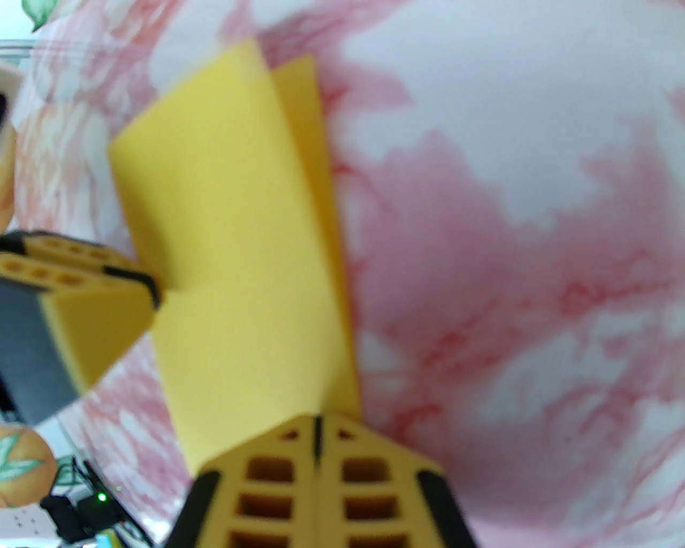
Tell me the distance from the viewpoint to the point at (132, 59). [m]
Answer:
The depth is 0.127 metres.
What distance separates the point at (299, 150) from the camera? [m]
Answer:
0.083 metres.
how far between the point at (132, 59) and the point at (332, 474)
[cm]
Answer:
About 17.7 centimetres.
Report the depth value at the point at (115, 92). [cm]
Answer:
Estimated at 13.8 centimetres.
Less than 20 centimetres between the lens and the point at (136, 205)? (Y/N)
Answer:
Y.
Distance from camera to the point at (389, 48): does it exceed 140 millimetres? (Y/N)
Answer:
N.
